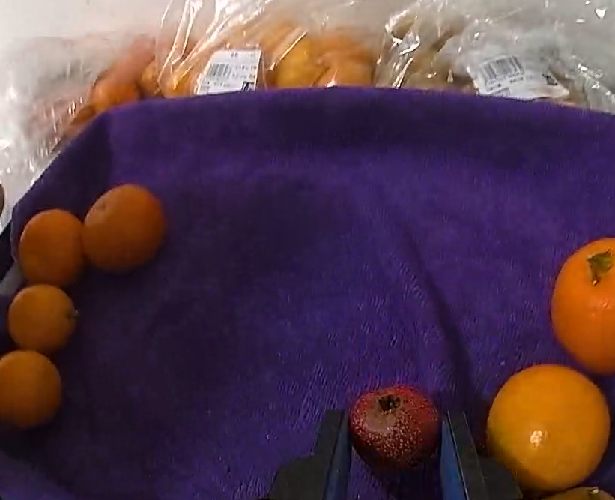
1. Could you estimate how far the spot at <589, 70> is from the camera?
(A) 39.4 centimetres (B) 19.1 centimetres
B
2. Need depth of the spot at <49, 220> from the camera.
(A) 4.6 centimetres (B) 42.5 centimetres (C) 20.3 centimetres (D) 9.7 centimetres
C
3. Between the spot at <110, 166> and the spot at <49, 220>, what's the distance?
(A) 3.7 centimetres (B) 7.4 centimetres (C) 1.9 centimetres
B
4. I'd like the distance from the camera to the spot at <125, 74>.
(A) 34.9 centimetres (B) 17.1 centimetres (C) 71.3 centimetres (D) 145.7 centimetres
A
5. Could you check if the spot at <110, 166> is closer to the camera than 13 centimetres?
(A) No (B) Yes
A
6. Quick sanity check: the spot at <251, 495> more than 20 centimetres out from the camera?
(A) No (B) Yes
A
